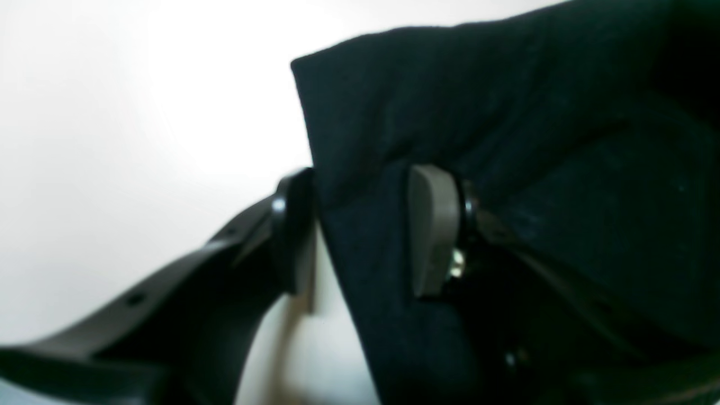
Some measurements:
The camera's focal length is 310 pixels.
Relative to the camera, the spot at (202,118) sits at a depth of 0.115 meters.
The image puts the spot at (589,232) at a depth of 0.117 meters.
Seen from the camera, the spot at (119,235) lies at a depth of 0.109 meters.
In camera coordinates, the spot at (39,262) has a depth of 0.105 meters.
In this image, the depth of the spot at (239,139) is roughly 0.116 meters.
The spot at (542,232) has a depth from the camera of 0.117 meters.
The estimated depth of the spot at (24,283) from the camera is 0.104 meters.
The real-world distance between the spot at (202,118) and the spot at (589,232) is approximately 0.154 meters.
